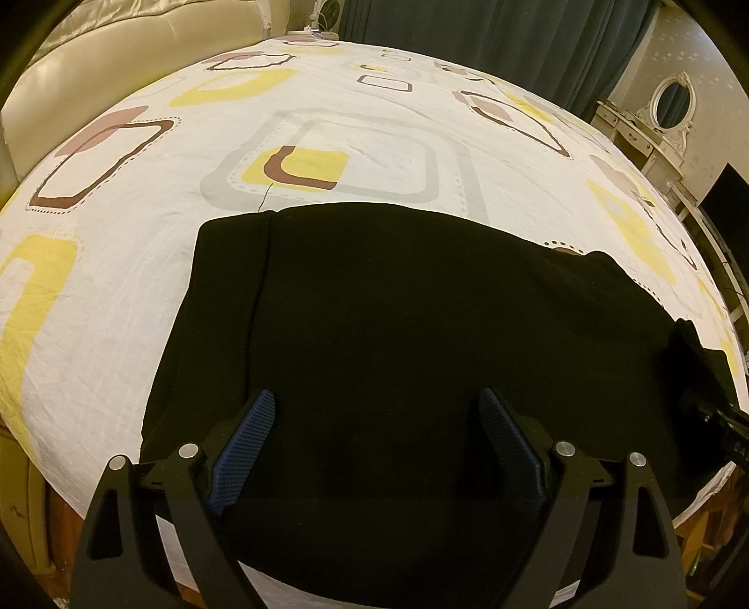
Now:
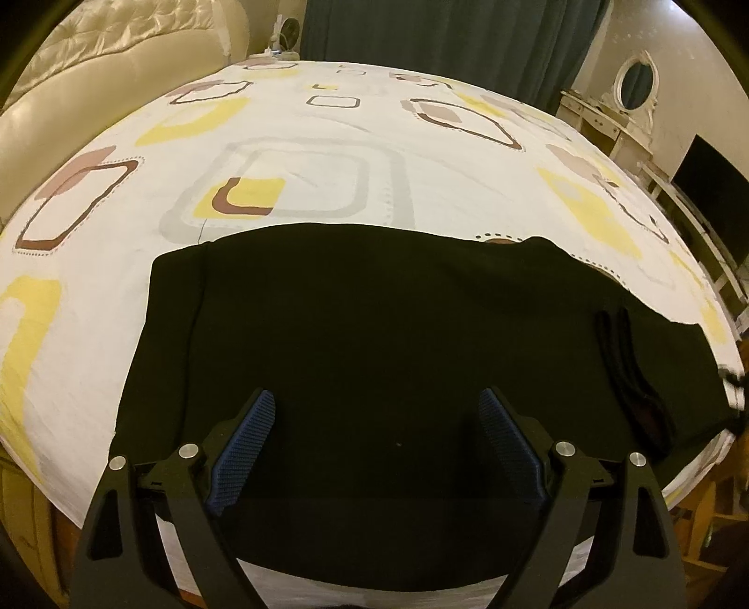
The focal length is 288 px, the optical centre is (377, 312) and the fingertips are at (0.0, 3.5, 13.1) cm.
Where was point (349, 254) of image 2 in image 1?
[444, 247]
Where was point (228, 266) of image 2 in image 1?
[297, 240]
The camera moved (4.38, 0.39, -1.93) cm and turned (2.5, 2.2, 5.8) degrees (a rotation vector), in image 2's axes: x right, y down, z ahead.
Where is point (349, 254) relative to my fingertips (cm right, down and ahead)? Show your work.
In image 1: (444, 247)
Lens distortion: small
Corrected for the turn = (444, 247) rotated by (-2.5, -2.2, -5.8) degrees = (426, 255)
Disparity in x = 426 - 349 = 77 px
Pixels from centre = 426 - 377 = 49 px
Depth = (focal length * move right - pixels from centre * move ahead) / disparity = (288 * 4.38 - 49 * (-1.93)) / 77 = (1261.44 - (-94.57)) / 77 = 1356.01 / 77 = 17.6 cm
Right of the camera = (x - centre x) * depth / focal length = (349 - 377) * 17.6 / 288 = -1.7 cm
Down from the camera = (y - centre y) * depth / focal length = (254 - 312) * 17.6 / 288 = -3.5 cm
Offset = (right, down, depth) - fingertips = (-1.7, -3.5, 17.6) - (0.0, 3.5, 13.1) = (-1.7, -7.0, 4.5) cm
Between the fingers? no
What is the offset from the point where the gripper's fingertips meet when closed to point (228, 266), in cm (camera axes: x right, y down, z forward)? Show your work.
In image 1: (297, 240)
Lens distortion: too large to triangulate
Depth ≈ 15.8 cm
Right of the camera ≈ -9.2 cm
Down from the camera ≈ -2.8 cm
Offset = (right, down, depth) - fingertips = (-9.2, -2.8, 15.8) - (0.0, 3.5, 13.1) = (-9.2, -6.3, 2.7) cm
Between the fingers? no
